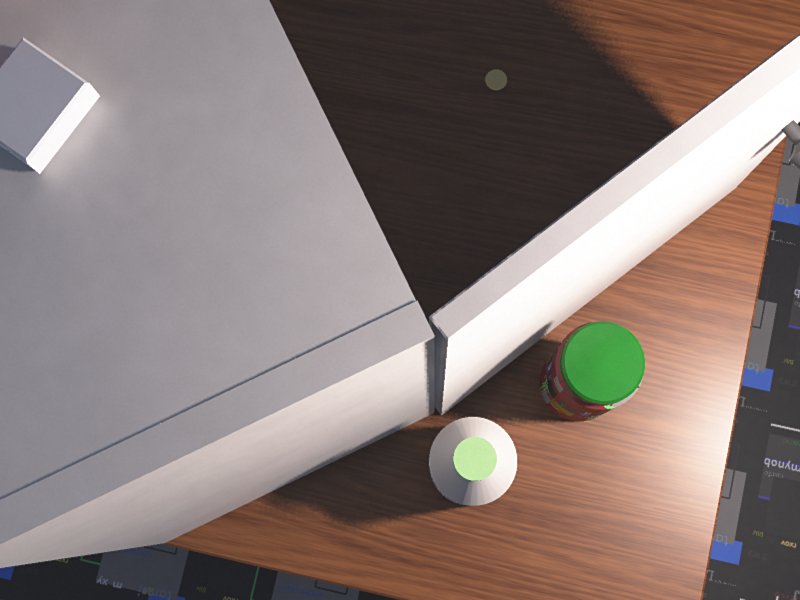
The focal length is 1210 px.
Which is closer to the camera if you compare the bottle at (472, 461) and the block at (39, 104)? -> The block
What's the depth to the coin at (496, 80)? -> ~1038 millimetres
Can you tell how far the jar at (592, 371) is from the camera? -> ~843 millimetres
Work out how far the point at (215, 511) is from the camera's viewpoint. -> ~913 millimetres
